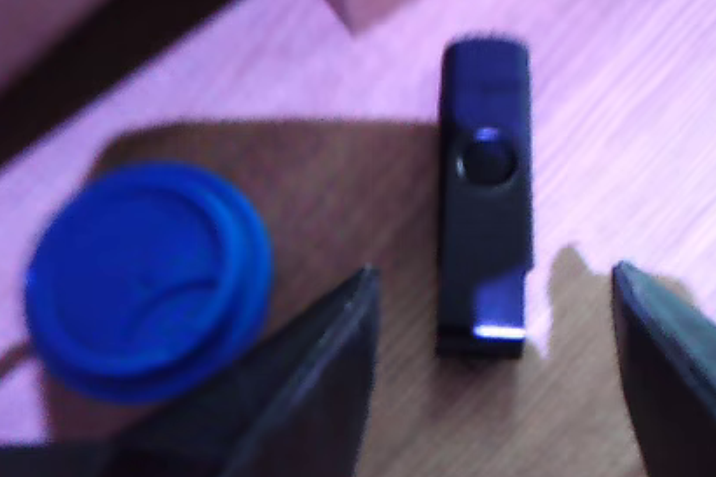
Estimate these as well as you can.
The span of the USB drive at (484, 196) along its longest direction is 0.069 m.
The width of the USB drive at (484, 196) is 0.019 m.
